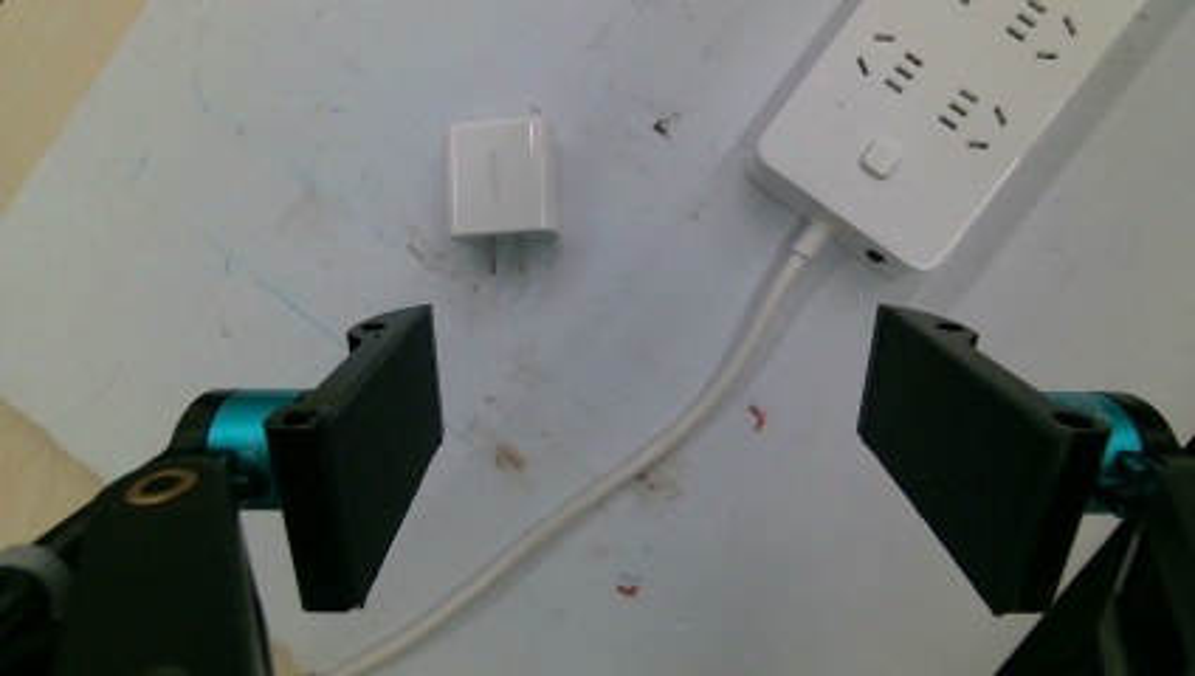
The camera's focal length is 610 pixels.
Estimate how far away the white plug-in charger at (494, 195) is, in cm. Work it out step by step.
Actual size ≈ 4.5 cm
Edges: (449, 199), (553, 191)
Size in the image = √((553 − 449)² + (199 − 191)²) = 104 px
Distance = focal length × actual size ÷ size in the image = 610 × 4.5 ÷ 104 = 26.4 cm
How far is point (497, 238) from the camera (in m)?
0.272
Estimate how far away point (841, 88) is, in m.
0.240
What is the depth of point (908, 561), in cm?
26.3
